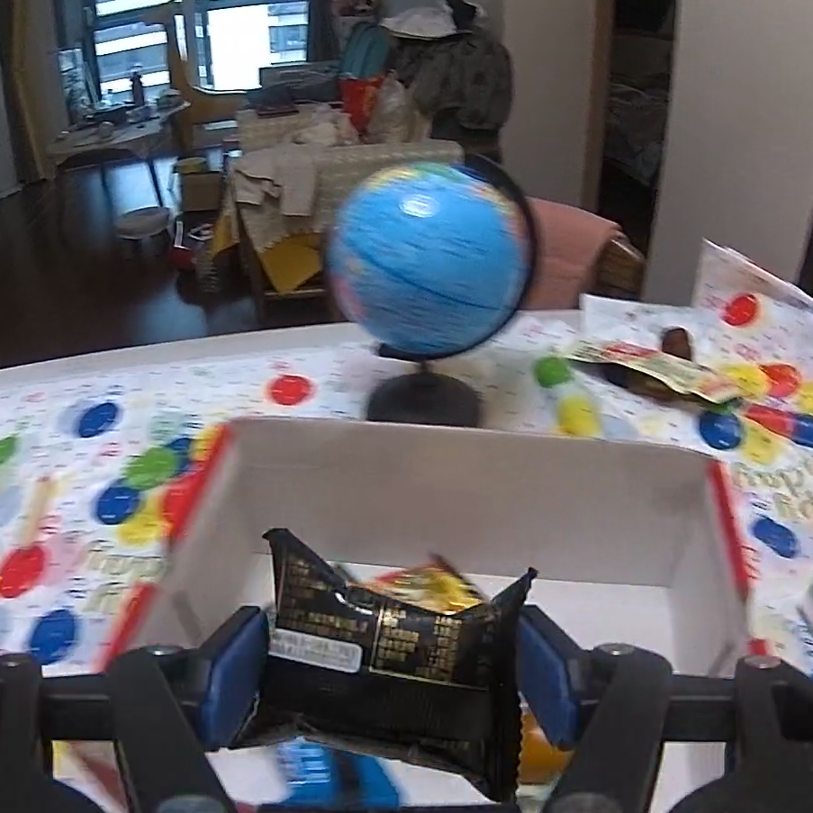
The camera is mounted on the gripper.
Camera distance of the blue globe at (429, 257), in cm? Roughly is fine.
41 cm
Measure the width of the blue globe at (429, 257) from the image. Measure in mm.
138 mm
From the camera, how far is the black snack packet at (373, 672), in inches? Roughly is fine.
5 in
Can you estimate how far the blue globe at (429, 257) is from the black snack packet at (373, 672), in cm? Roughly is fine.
33 cm
